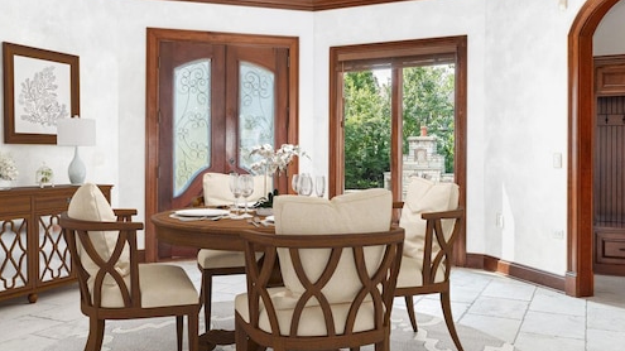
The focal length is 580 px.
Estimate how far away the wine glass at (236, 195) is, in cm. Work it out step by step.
Opposite edges: (234, 172), (235, 214)
Physical size ≈ 22.6 cm
Apparent size = √((235 − 234)² + (214 − 172)²) = 42 px
Depth = focal length × physical size ÷ apparent size = 580 × 22.6 ÷ 42 = 312.1 cm
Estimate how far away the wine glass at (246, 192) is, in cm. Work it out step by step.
Opposite edges: (245, 173), (246, 211)
Physical size ≈ 20.3 cm
Apparent size = √((246 − 245)² + (211 − 173)²) = 38 px
Depth = focal length × physical size ÷ apparent size = 580 × 20.3 ÷ 38 = 309.8 cm
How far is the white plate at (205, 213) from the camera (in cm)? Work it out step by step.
Opposite edges: (174, 213), (229, 213)
Physical size ≈ 30.0 cm
Apparent size = 229 − 174 = 55 px
Depth = focal length × physical size ÷ apparent size = 580 × 30.0 ÷ 55 = 316.4 cm
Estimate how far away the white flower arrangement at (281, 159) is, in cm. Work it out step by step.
Opposite edges: (248, 157), (306, 156)
Physical size ≈ 33.3 cm
Apparent size = √((306 − 248)² + (157 − 156)²) = 58 px
Depth = focal length × physical size ÷ apparent size = 580 × 33.3 ÷ 58 = 333.0 cm
